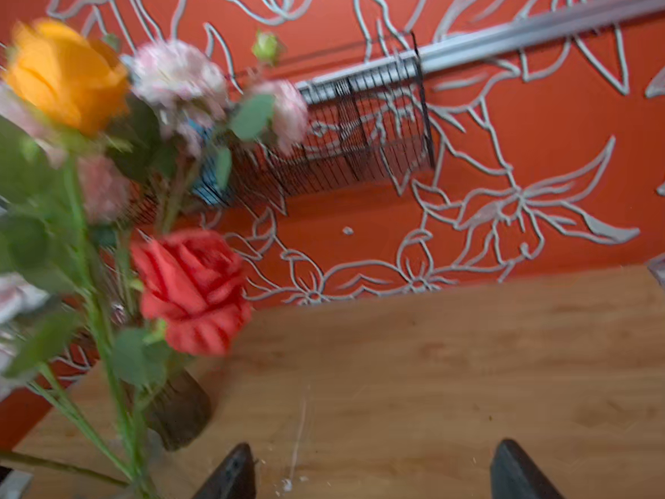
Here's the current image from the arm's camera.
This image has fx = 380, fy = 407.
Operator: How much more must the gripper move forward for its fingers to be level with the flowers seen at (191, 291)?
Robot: Looks like 14.8 centimetres.
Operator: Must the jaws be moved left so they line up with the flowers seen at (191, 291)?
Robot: Yes.
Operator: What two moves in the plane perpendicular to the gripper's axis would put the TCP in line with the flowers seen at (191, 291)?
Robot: It's 11.7 centimetres left and 5.1 centimetres down.
